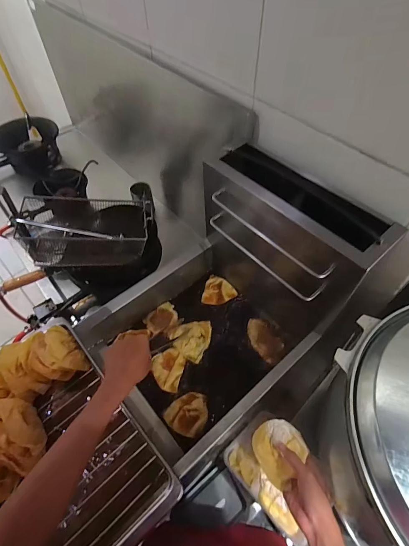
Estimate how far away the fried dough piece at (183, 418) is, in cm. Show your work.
Edge pixels: (189, 392), (189, 438)
True size ≈ 10.7 cm
Size in pixels = 438 - 392 = 46 px
Focal length ≈ 300 px
Depth = focal length × true size / size in pixels = 300 × 10.7 / 46 = 69.8 cm
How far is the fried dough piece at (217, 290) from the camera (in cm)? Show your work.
Edge pixels: (201, 295), (238, 295)
True size ≈ 10.6 cm
Size in pixels = 238 - 201 = 37 px
Depth = focal length × true size / size in pixels = 300 × 10.6 / 37 = 85.9 cm
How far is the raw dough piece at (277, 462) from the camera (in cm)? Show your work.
Edge pixels: (295, 427), (262, 471)
True size ≈ 9.3 cm
Size in pixels = √((295 - 262)² + (471 - 427)²) = 55 px
Depth = focal length × true size / size in pixels = 300 × 9.3 / 55 = 50.7 cm
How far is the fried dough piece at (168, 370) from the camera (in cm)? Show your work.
Edge pixels: (170, 347), (170, 393)
True size ≈ 11.4 cm
Size in pixels = 393 - 347 = 46 px
Depth = focal length × true size / size in pixels = 300 × 11.4 / 46 = 74.3 cm
